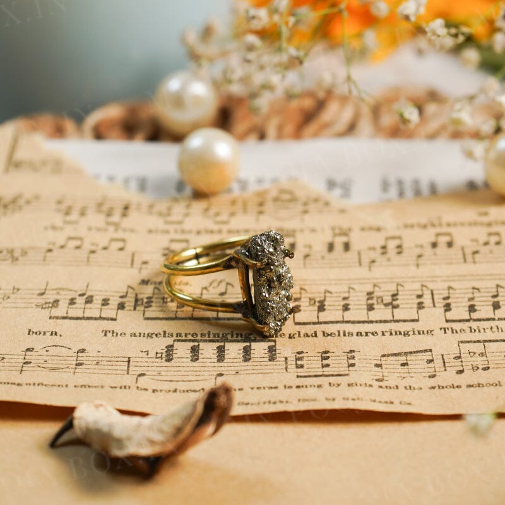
**What's the depth of the gold plated ring in this frame?**
20 cm.

**Is the baby's breath flower at (480, 423) farther from the camera than the pyrite cluster stone, or is it the other way around?**
The pyrite cluster stone.

**In the actual world, the baby's breath flower at (480, 423) is how far from the gold plated ring at (243, 259)?**
6 cm.

